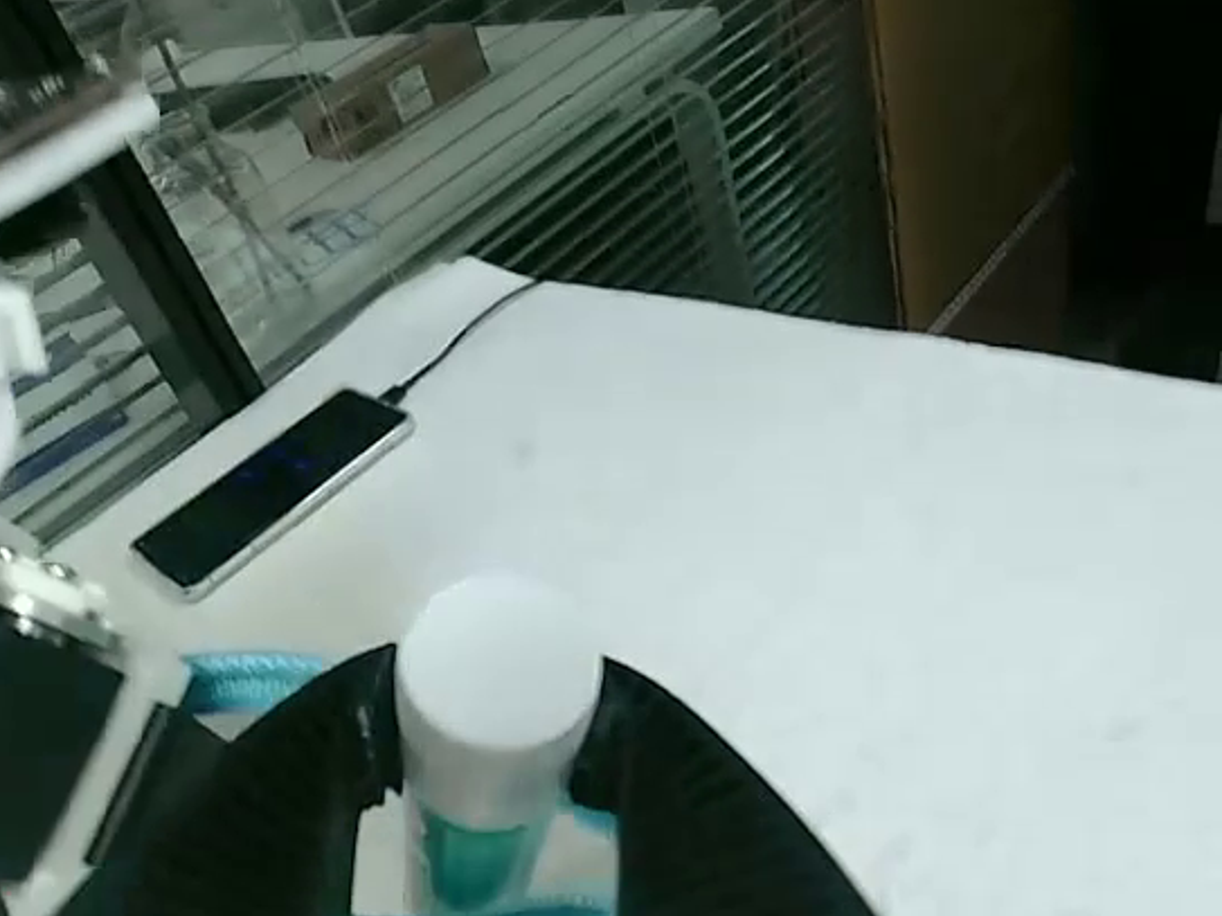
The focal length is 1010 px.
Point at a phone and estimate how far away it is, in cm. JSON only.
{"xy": [273, 494], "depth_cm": 56.6}
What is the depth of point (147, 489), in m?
0.628
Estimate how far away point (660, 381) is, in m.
0.542
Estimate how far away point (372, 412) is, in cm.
59.6
